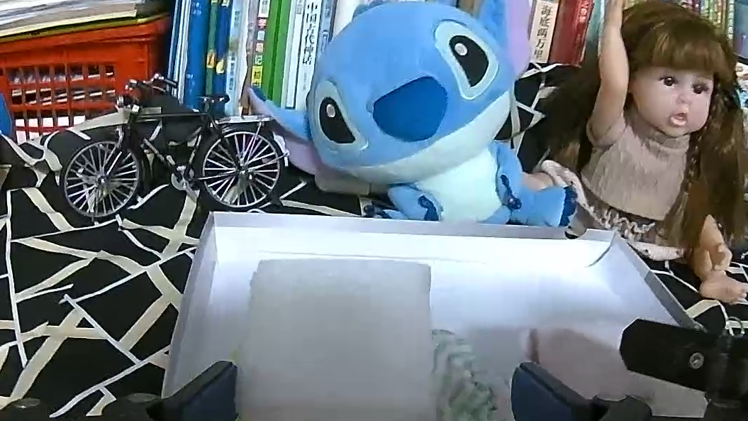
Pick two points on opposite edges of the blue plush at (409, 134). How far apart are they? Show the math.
Real span ≈ 15.2 cm
Opposite edges: (378, 2), (430, 219)
Apparent span = √((430 − 378)² + (219 − 2)²) = 223 px
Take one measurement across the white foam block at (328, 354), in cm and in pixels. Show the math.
Real span ≈ 5.7 cm
Opposite edges: (237, 352), (433, 358)
Apparent span = √((433 − 237)² + (358 − 352)²) = 196 px
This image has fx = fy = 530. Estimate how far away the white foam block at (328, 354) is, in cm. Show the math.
Distance from the camera = focal length × real span ÷ apparent span = 530 × 5.7 ÷ 196 = 15.4 cm
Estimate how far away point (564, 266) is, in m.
0.367
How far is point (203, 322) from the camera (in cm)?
27.2
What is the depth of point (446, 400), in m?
0.195
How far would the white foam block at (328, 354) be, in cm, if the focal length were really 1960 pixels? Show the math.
Distance from the camera = focal length × real span ÷ apparent span = 1960 × 5.7 ÷ 196 = 57.0 cm
